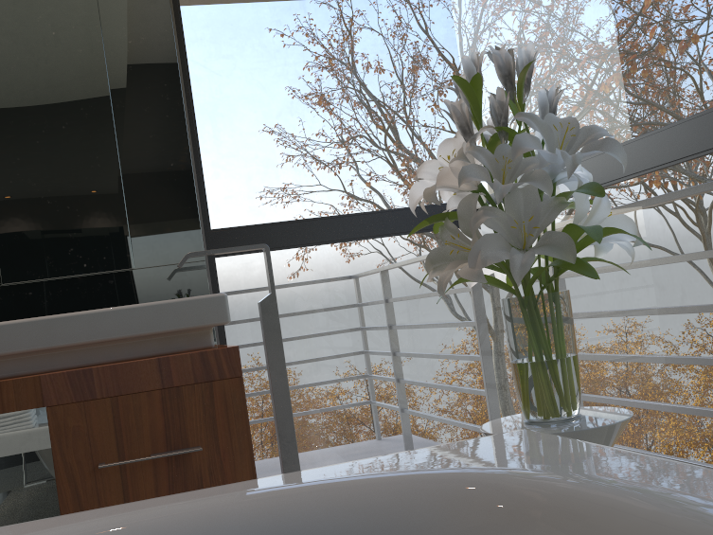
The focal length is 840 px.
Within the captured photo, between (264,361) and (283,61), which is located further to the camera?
(283,61)

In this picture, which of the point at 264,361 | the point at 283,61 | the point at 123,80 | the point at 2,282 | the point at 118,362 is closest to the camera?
the point at 118,362

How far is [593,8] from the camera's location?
172 inches

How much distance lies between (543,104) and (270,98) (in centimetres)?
386

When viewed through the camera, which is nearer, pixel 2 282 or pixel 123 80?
pixel 2 282

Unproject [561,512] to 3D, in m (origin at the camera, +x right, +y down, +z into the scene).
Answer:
(0.26, 0.31, 1.05)

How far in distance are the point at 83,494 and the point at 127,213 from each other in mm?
925

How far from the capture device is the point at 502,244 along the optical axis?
163cm

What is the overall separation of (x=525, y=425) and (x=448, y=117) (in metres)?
4.35

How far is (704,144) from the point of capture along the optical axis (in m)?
1.87

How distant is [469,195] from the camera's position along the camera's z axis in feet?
5.57

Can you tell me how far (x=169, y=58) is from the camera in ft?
8.91

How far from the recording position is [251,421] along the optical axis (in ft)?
27.4

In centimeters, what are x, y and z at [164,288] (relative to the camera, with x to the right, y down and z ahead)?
(-61, 7, 265)

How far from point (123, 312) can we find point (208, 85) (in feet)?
10.9

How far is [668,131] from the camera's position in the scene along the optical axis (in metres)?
1.99

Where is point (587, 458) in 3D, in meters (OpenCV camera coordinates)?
(0.33, 0.27, 1.21)

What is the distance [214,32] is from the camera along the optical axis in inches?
211

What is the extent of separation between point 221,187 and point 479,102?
3.65 metres

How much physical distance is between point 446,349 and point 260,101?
2.00 m

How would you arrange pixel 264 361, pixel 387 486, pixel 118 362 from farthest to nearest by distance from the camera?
pixel 264 361, pixel 118 362, pixel 387 486

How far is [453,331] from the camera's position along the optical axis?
553cm

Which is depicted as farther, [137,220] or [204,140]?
[204,140]
